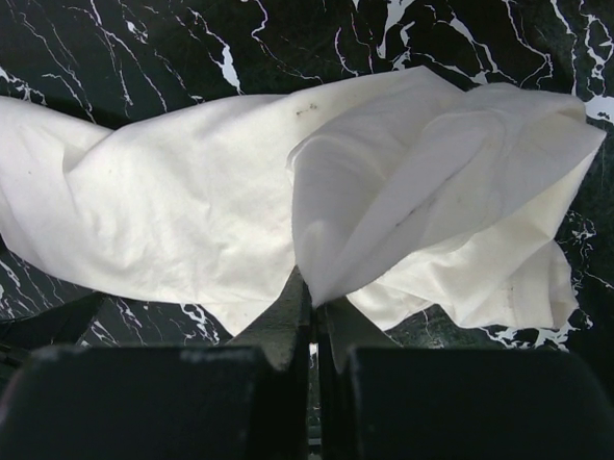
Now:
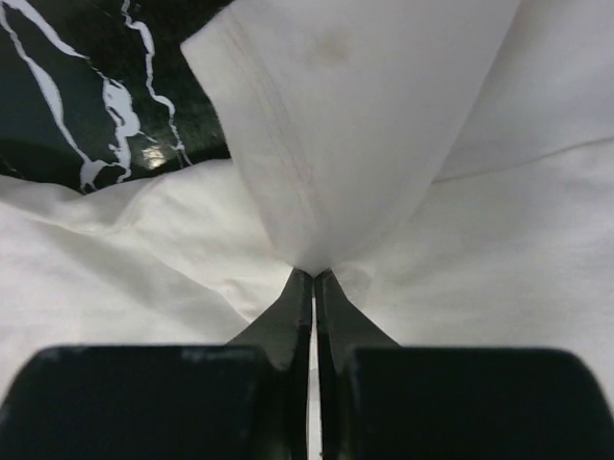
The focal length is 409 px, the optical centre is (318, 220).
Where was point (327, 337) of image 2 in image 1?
on the gripper
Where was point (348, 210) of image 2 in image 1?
out of view
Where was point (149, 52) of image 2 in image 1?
out of view
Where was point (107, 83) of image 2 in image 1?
out of view
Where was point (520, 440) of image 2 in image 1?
on the gripper
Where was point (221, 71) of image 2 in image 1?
out of view
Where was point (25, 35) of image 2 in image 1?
out of view
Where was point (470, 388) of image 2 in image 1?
on the gripper
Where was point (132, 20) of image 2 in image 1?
out of view
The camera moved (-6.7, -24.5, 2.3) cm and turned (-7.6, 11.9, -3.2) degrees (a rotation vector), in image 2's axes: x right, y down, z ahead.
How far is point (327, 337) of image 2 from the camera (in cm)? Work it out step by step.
Same point in image 1: it moves with the camera, so can't triangulate
Depth by eye ≈ 8.4 cm
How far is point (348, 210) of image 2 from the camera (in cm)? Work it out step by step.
Same point in image 1: out of view, so can't triangulate
Depth by eye ≈ 15.0 cm
